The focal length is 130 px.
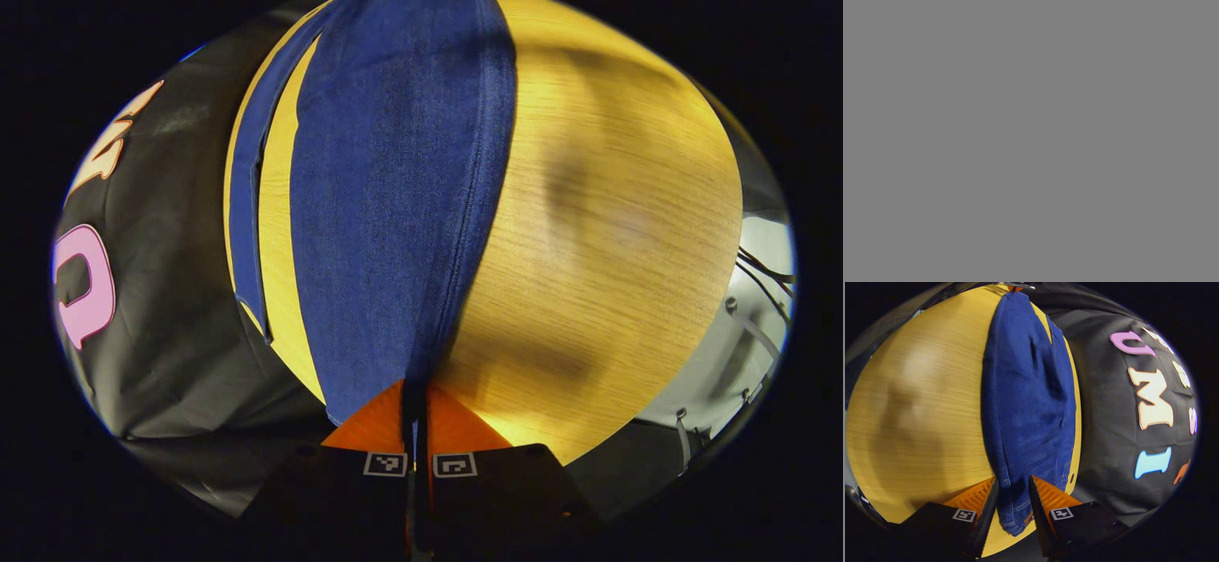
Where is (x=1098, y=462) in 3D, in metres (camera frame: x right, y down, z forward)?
(0.367, 0.238, 0.568)

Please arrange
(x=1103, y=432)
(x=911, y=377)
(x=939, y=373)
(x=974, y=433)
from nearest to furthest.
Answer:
(x=911, y=377), (x=939, y=373), (x=974, y=433), (x=1103, y=432)

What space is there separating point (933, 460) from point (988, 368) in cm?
11.3

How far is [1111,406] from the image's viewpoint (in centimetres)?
54.0

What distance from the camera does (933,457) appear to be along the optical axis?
2.81 inches

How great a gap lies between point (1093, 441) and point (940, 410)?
0.666 m

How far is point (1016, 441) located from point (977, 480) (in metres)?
0.073

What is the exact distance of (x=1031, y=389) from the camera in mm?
186

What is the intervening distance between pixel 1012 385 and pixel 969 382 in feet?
0.200

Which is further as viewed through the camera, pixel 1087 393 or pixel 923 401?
pixel 1087 393

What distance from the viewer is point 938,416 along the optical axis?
7.8cm

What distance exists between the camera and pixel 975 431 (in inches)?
4.27

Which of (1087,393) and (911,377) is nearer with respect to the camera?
(911,377)

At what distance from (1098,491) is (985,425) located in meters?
0.764

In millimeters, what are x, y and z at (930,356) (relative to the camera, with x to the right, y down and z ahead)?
(-80, -64, 64)

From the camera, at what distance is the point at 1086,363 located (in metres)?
0.586

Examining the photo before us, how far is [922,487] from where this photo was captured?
0.188 feet

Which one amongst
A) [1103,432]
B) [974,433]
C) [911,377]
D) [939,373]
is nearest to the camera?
[911,377]

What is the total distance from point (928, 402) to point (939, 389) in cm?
1.5

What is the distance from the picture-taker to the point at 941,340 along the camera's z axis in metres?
0.068

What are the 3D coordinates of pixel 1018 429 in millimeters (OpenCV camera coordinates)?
(-17, 11, 162)

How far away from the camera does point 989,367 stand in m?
0.115

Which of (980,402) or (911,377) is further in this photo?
(980,402)
